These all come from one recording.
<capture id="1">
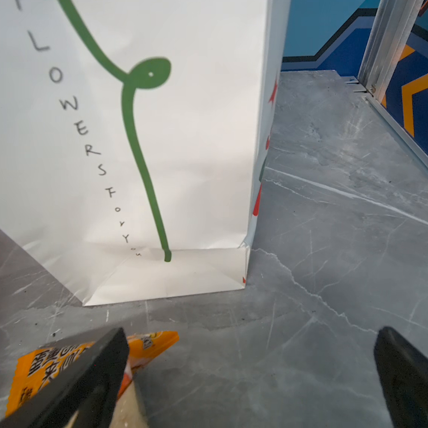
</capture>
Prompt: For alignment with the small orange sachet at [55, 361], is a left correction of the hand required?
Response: yes

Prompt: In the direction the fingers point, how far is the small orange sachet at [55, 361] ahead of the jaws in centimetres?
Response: roughly 2.3 cm

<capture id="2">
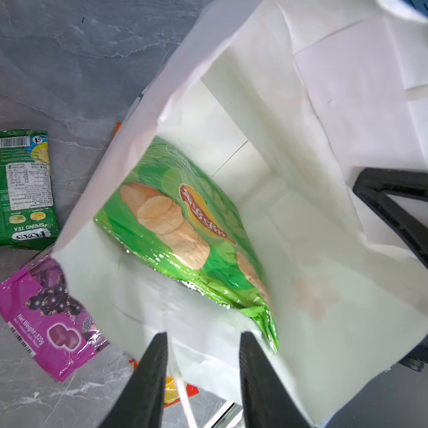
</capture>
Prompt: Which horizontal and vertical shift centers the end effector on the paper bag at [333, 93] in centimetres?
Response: right: 6.4 cm, up: 8.3 cm

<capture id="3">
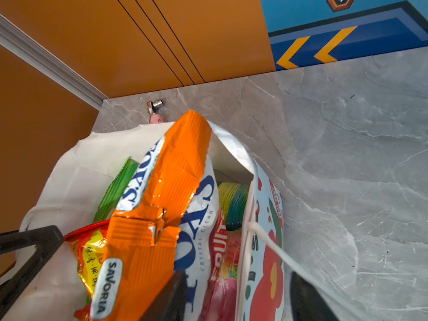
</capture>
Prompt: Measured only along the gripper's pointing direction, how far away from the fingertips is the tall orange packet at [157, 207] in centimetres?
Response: roughly 2.3 cm

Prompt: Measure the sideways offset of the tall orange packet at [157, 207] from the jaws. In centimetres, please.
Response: left: 3.9 cm

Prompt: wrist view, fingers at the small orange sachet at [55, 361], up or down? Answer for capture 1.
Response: down

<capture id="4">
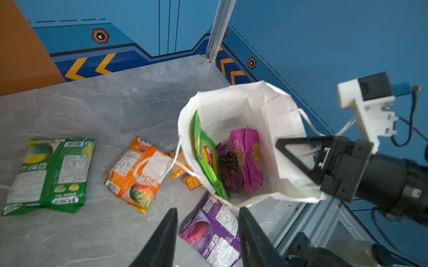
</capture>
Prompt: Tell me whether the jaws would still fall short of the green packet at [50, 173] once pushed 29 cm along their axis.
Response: no

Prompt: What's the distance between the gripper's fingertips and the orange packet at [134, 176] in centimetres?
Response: roughly 32.6 cm

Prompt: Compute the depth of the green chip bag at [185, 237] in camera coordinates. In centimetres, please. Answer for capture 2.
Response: roughly 16.9 cm

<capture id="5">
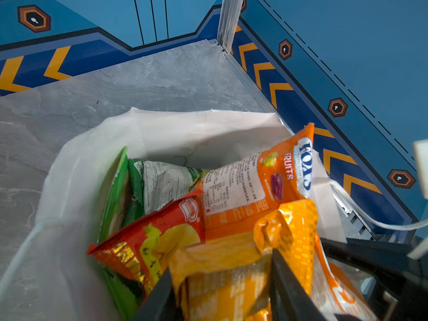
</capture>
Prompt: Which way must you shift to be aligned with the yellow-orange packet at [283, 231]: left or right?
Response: right

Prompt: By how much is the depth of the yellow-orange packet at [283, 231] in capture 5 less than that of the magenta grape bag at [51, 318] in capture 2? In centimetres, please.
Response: 20.0 cm

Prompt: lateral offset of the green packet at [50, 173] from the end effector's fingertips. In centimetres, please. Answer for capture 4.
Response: left: 34.4 cm

